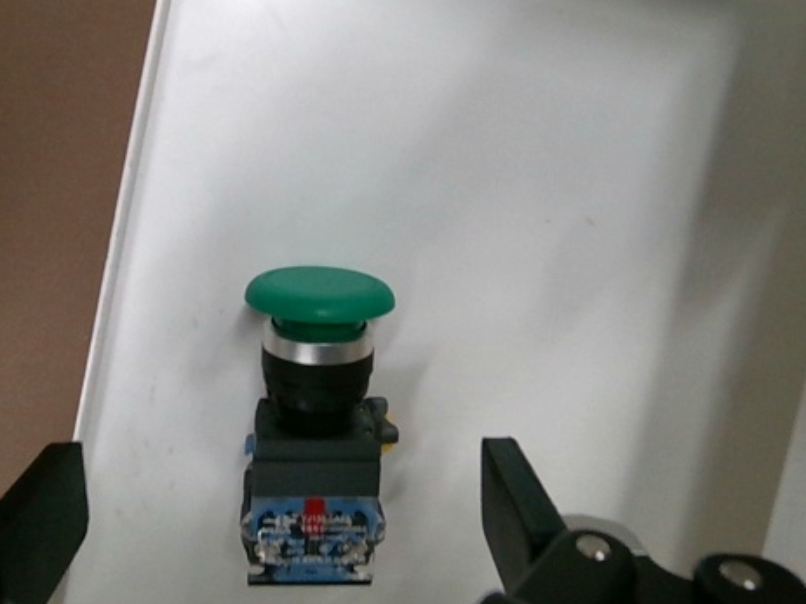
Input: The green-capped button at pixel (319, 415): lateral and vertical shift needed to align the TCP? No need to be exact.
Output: right by 9 mm; up by 8 mm
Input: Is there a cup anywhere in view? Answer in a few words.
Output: No, there isn't.
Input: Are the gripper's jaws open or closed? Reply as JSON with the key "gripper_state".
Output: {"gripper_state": "open"}
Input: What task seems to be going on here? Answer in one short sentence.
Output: A gripper seems to be reaching for a push button switch on a white surface.
